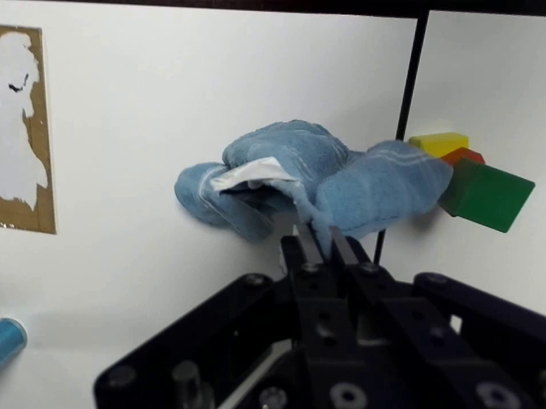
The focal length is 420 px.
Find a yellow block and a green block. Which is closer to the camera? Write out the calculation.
Yellow block: at (440, 144), depth ≈ 44.7 cm
Green block: at (485, 196), depth ≈ 36.5 cm
Depths: 36.5 < 44.7
Closer: green block
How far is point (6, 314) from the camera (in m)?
0.694
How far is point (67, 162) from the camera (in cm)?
59.3
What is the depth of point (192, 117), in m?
0.540
